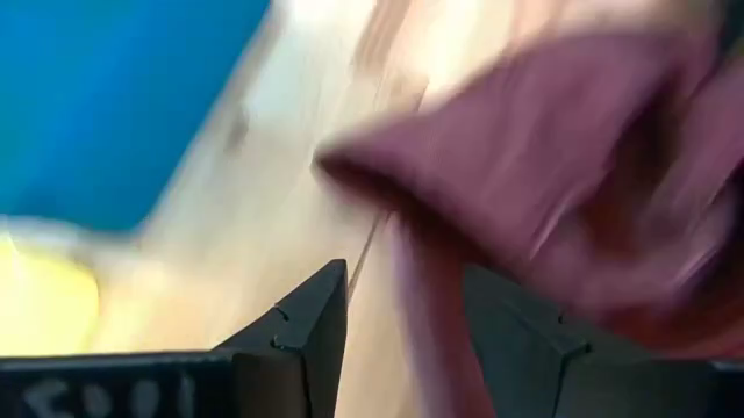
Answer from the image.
[request] left or right to line up w/ the teal bin at pixel (117,64)?
[reply] Left
[request] 0.2 m forward along the gripper axis — would that still leave it short of the teal bin at pixel (117,64)? Write 1 for yes and 0 for no.
[reply] 0
[request] Along the hand's up/down axis, how far is the teal bin at pixel (117,64) from the gripper's pointing line?
[reply] 0.063 m up
